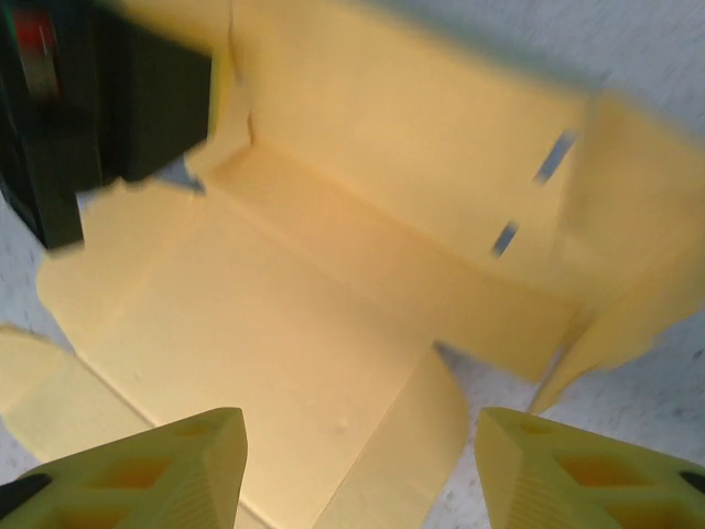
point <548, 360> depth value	0.18 m
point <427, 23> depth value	0.27 m
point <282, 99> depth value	0.19 m
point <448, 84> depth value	0.15 m
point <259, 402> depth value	0.19 m
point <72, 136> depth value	0.12 m
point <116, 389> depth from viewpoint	0.20 m
